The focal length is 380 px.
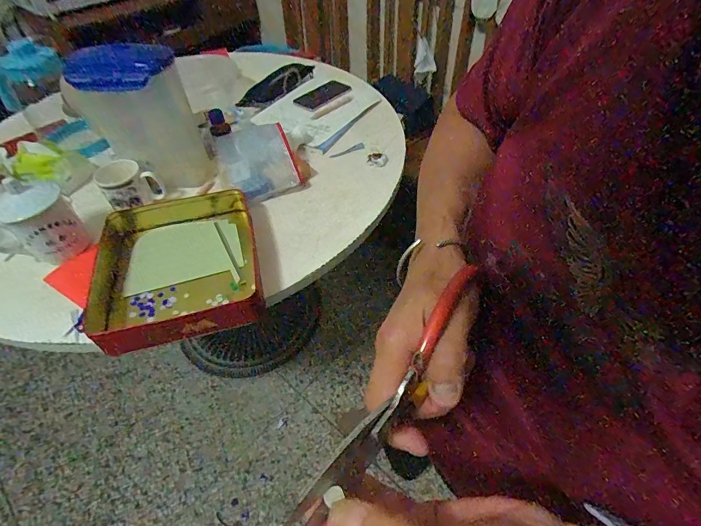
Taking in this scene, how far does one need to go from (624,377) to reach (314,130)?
0.78m

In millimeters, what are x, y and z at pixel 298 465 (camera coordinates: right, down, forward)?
(-149, 581, 1097)

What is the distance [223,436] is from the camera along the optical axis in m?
1.16

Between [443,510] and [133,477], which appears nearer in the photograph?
[443,510]

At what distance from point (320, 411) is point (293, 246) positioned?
0.71m

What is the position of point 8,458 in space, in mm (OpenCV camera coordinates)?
(-1013, 579, 1132)

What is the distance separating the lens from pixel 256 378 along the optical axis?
128.9cm

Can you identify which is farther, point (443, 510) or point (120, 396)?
point (120, 396)

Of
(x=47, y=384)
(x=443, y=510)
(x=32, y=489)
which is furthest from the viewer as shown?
(x=47, y=384)

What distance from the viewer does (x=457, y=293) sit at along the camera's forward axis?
0.24 m

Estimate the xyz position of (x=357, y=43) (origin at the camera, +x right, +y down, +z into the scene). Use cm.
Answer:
(2.9, -86.2, 150.0)

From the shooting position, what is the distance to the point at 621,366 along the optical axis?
0.853ft

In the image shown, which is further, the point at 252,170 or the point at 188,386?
the point at 188,386

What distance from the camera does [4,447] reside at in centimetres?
115.3

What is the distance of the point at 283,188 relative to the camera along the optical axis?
764 millimetres

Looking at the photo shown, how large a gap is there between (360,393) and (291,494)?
1.102 ft

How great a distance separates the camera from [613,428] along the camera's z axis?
24.8 cm

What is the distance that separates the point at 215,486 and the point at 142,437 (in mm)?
289

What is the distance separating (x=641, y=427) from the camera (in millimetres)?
242

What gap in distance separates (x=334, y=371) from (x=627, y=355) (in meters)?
1.08

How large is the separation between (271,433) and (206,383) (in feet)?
0.96

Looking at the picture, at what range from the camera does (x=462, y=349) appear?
22.8 centimetres

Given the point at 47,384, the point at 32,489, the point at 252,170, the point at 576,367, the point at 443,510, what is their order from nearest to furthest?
the point at 443,510 → the point at 576,367 → the point at 252,170 → the point at 32,489 → the point at 47,384
